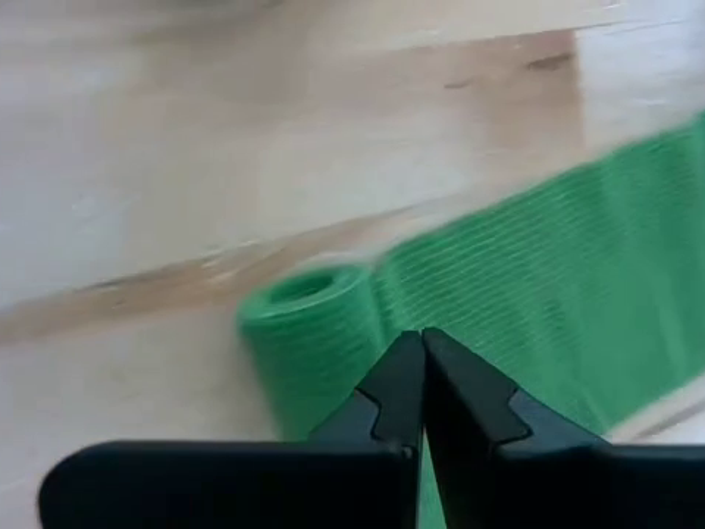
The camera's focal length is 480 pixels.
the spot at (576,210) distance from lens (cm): 15.7
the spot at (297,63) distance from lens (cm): 12.6
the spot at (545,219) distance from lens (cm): 15.4
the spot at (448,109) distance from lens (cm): 14.0
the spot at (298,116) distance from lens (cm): 12.8
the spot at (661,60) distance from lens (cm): 16.3
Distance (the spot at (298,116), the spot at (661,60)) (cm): 13.4
